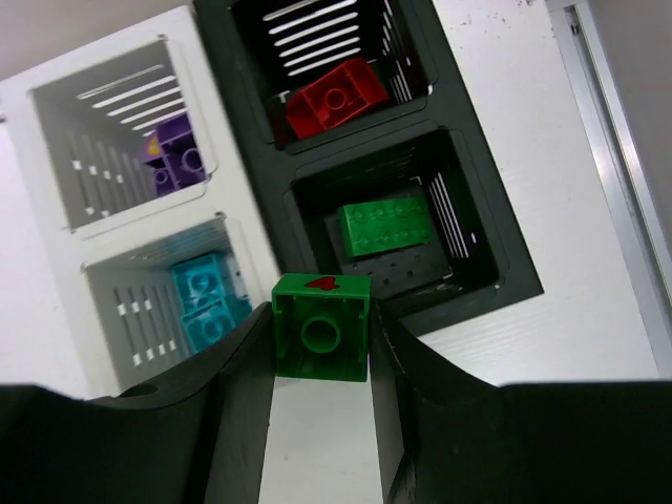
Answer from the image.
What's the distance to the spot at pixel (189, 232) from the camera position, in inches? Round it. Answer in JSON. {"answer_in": 8}
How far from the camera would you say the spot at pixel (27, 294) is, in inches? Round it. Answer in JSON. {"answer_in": 13}
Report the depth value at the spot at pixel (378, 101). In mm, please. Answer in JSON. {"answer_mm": 256}
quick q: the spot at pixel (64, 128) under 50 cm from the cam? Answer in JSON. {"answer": true}
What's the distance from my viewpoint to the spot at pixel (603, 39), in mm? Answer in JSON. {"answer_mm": 329}
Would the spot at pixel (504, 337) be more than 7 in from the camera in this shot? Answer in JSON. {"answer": true}
